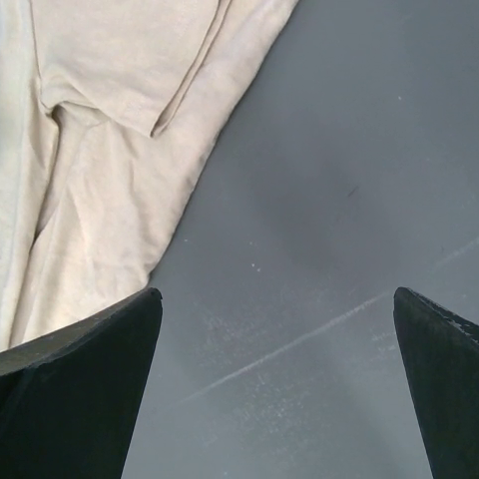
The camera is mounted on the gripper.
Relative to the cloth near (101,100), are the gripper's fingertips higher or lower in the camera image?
lower
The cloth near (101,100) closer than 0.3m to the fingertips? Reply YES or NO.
YES
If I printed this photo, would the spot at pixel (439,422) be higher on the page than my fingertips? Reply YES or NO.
NO
